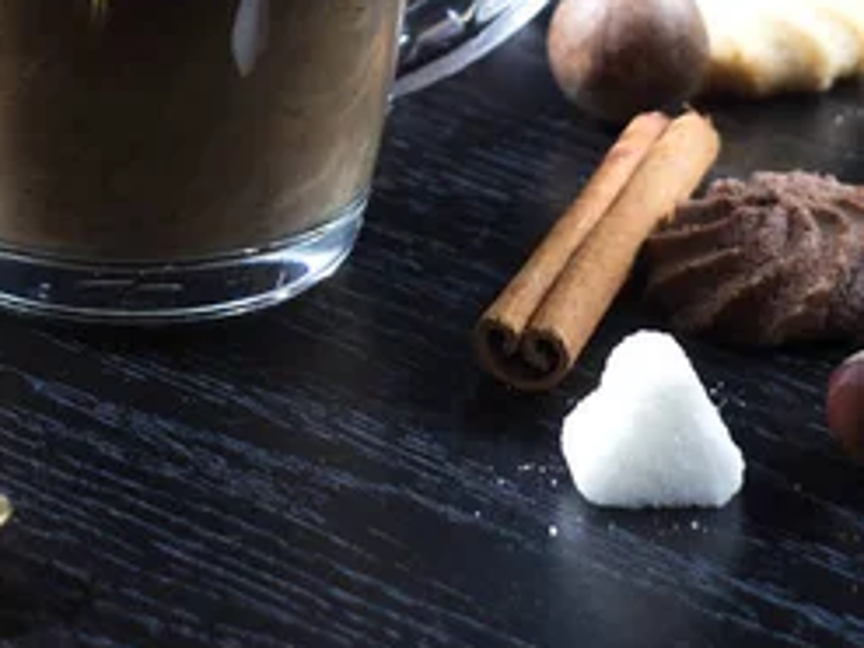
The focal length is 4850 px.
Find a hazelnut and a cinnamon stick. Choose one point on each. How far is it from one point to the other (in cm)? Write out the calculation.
Hazelnut: at (627, 43), depth ≈ 65.6 cm
Cinnamon stick: at (592, 250), depth ≈ 60.5 cm
Difference in the image plane ≈ 2.4 cm
Depth difference = 65.6 - 60.5 = 5.1 cm
Straight-line distance = sqrt(difference in the image plane^2 + depth difference^2) = sqrt(2.4^2 + 5.1^2) = 5.6 cm
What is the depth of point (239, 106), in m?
0.58
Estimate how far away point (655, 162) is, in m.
0.62
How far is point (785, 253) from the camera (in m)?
0.60
